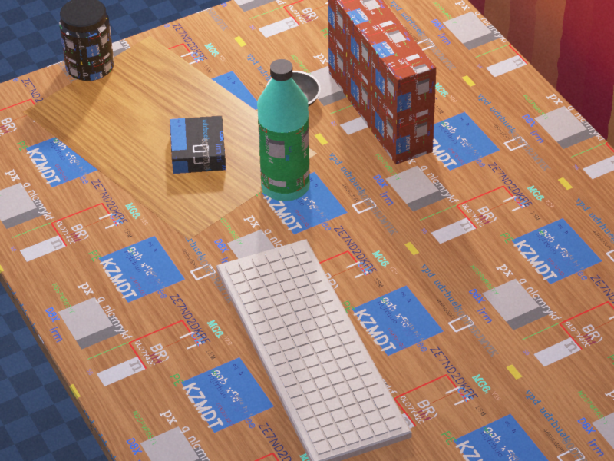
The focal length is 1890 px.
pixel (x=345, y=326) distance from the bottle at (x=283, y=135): 0.28 m
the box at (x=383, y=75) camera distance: 2.61 m
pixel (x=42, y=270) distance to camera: 2.55 m
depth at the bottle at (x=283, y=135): 2.54 m
